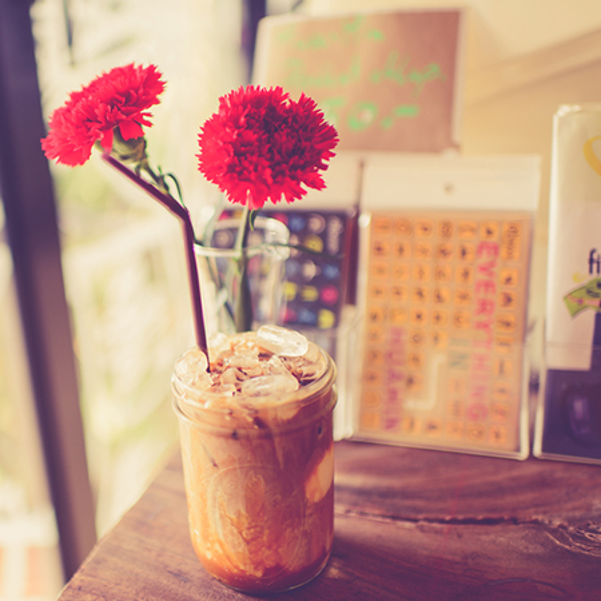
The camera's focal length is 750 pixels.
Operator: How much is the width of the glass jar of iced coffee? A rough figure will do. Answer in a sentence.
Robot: I'd say 7 cm.
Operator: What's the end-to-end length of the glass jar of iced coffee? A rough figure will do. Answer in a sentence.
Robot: I'd put the glass jar of iced coffee at 12 cm.
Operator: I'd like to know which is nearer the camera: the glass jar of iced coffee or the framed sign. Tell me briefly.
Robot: Should be the glass jar of iced coffee.
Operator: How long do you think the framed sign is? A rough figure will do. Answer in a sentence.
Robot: It measures roughly 15 cm.
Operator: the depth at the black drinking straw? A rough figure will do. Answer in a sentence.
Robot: Its depth is about 37 cm.
